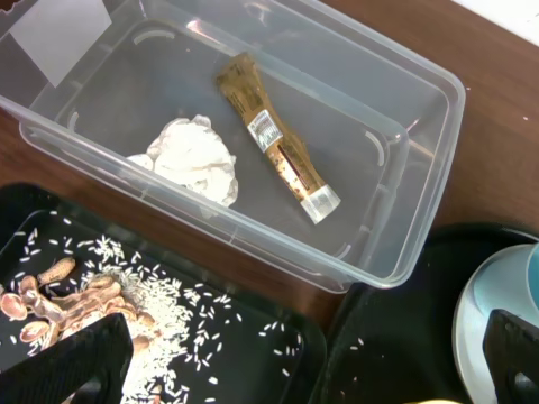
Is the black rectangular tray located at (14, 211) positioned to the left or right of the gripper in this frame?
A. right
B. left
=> B. left
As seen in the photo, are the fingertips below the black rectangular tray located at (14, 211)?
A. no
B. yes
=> B. yes
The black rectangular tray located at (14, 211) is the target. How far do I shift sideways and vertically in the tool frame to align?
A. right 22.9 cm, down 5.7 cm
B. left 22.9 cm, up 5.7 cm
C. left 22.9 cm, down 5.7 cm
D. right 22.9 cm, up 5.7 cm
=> C. left 22.9 cm, down 5.7 cm
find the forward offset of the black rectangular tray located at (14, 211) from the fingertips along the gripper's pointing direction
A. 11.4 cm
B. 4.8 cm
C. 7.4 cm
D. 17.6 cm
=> D. 17.6 cm
